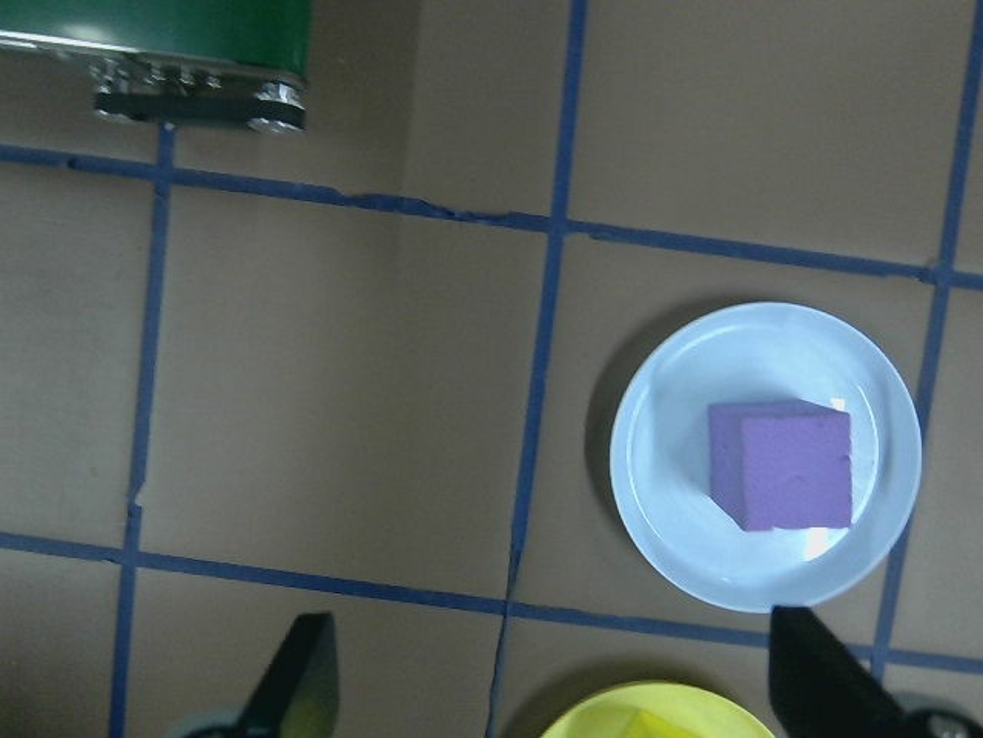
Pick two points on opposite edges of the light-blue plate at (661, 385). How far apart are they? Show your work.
Real size ≈ 19.5 cm
Edges: (610, 482), (919, 431)
Size in the image = √((919 - 610)² + (482 - 431)²) = 313 px
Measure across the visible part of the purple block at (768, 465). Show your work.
Real size ≈ 8.0 cm
Edges: (710, 468), (852, 462)
Size in the image = √((852 - 710)² + (468 - 462)²) = 142 px
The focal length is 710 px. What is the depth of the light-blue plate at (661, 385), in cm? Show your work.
Depth = focal length · real size / size in the image = 710 · 19.5 / 313 = 44.2 cm
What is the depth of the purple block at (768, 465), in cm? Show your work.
Depth = focal length · real size / size in the image = 710 · 8.0 / 142 = 40.0 cm
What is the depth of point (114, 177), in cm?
44.3
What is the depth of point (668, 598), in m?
0.46
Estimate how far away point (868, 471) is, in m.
0.45
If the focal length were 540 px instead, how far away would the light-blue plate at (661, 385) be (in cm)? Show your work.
Depth = focal length · real size / size in the image = 540 · 19.5 / 313 = 33.6 cm
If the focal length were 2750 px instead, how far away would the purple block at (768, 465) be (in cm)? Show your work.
Depth = focal length · real size / size in the image = 2750 · 8.0 / 142 = 154.9 cm
